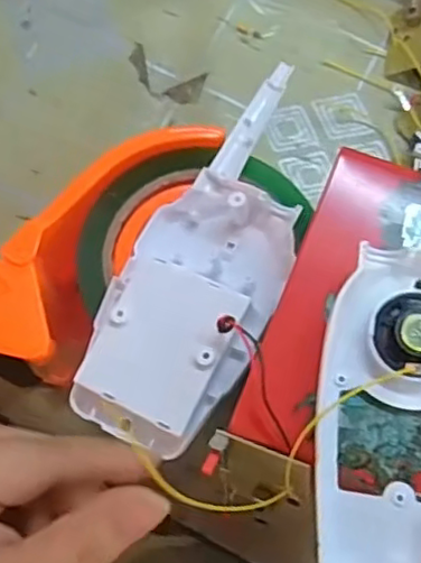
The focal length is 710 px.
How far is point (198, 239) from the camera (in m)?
0.261
